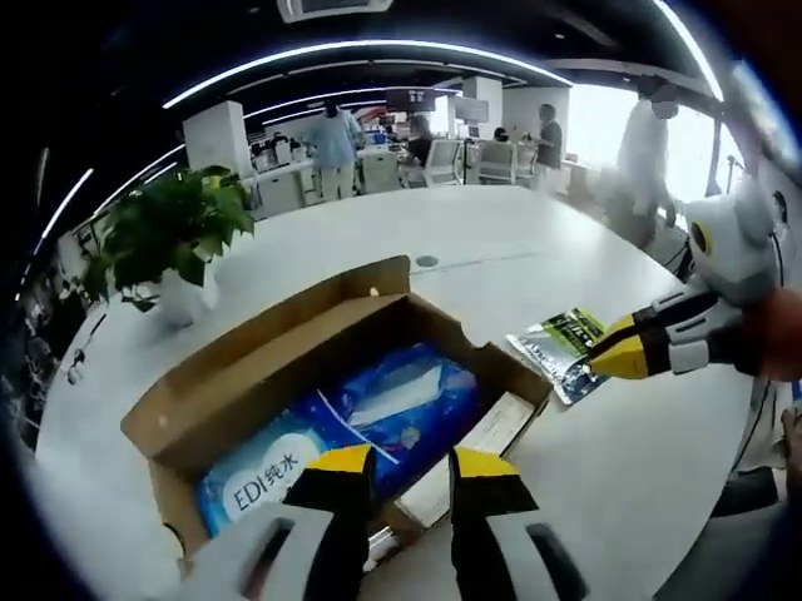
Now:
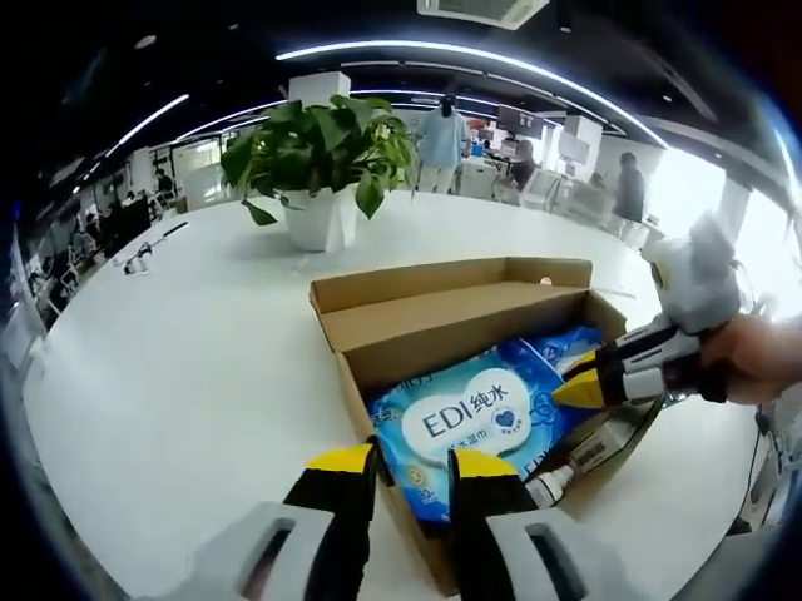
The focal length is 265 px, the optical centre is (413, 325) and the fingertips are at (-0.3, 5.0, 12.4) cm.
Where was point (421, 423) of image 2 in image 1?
[234, 498]
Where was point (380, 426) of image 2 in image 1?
[211, 502]
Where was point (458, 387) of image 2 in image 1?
[258, 459]
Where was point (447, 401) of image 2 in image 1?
[250, 475]
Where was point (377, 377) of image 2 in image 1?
[194, 463]
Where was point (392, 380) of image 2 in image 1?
[212, 458]
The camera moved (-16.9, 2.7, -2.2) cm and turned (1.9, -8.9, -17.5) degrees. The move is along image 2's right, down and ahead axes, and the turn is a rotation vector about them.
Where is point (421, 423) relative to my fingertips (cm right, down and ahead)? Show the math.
Match in image 1: (234, 498)
Lens distortion: too large to triangulate
Depth by eye ≈ 18.9 cm
Right of the camera ≈ 0.6 cm
Down from the camera ≈ 7.3 cm
From the fingertips = (right, down, depth) - fingertips = (0.6, 7.3, 18.9) - (-0.3, 5.0, 12.4) = (0.9, 2.3, 6.5) cm
If I closed now, would that point be between the fingertips? no
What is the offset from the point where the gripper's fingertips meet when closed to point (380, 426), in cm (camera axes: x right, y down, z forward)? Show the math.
Match in image 1: (211, 502)
Lens distortion: too large to triangulate
Depth by eye ≈ 18.5 cm
Right of the camera ≈ -2.5 cm
Down from the camera ≈ 7.4 cm
From the fingertips = (right, down, depth) - fingertips = (-2.5, 7.4, 18.5) - (-0.3, 5.0, 12.4) = (-2.2, 2.4, 6.1) cm
If I closed now, would that point be between the fingertips? no
